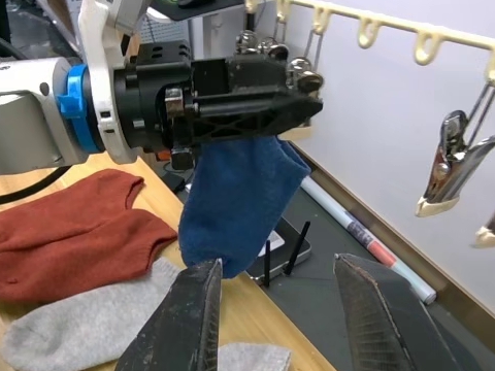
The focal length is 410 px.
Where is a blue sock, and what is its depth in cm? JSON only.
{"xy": [248, 178], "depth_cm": 32.1}
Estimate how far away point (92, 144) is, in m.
0.246
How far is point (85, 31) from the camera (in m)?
0.218
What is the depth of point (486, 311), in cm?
106.8
